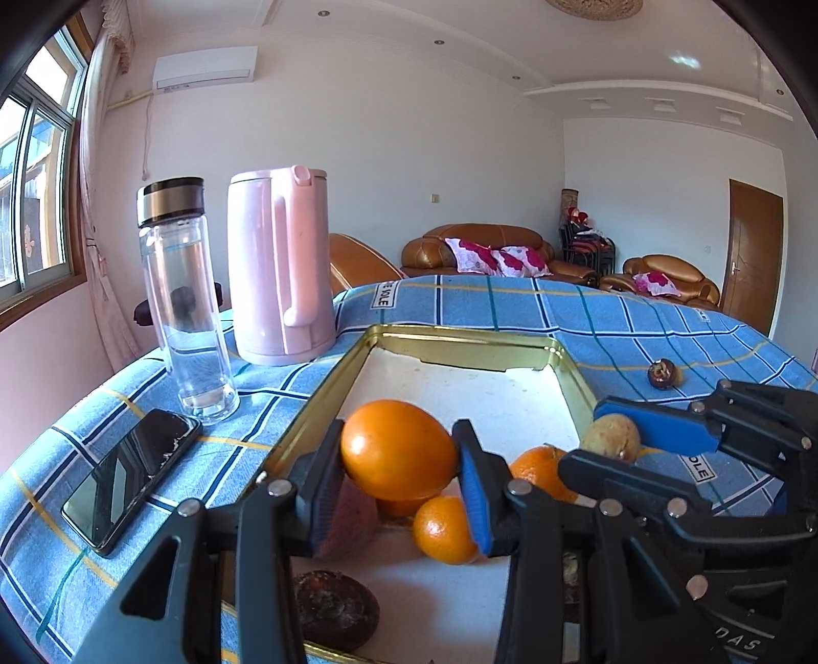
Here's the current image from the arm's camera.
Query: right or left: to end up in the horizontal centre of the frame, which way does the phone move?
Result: right
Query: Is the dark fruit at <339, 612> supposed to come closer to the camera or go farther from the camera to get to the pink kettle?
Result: farther
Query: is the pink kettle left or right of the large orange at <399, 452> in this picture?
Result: left
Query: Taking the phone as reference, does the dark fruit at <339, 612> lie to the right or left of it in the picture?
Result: right
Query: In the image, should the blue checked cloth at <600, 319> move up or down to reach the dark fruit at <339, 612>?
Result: down
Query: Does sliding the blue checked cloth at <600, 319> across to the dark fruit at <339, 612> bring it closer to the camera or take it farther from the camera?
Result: closer
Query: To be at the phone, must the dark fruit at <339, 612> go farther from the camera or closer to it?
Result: farther
